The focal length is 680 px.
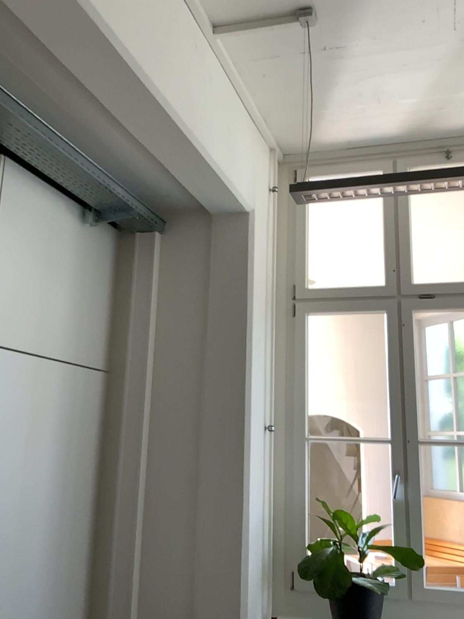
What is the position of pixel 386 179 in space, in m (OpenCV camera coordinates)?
(0.59, -0.50, 2.55)

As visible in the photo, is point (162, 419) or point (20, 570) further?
point (162, 419)

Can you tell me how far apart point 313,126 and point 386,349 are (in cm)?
135

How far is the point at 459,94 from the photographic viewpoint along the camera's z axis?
341cm

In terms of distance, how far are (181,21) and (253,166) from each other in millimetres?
1183

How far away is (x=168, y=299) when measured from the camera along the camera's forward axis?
3.74m

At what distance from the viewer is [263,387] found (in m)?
3.70

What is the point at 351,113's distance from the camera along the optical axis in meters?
3.65

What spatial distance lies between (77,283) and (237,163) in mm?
1049

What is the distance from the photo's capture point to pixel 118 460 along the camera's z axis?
11.9ft

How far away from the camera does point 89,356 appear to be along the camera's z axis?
3623 millimetres

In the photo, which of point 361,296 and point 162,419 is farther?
point 361,296

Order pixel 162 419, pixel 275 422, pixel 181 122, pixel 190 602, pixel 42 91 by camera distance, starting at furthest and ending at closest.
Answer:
pixel 275 422, pixel 162 419, pixel 190 602, pixel 181 122, pixel 42 91

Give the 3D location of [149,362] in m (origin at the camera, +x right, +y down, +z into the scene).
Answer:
(-0.45, 0.29, 3.70)

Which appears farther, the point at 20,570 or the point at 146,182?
the point at 146,182

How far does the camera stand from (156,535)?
3.48m

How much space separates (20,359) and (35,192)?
30.4 inches

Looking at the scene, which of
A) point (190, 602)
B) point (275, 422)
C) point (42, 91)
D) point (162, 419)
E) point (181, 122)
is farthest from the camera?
point (275, 422)

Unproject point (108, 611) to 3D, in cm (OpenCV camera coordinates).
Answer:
(-61, 150, 348)

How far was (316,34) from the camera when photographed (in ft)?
9.63

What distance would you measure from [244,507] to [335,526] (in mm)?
561

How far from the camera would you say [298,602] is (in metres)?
3.78

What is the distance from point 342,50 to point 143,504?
96.2 inches
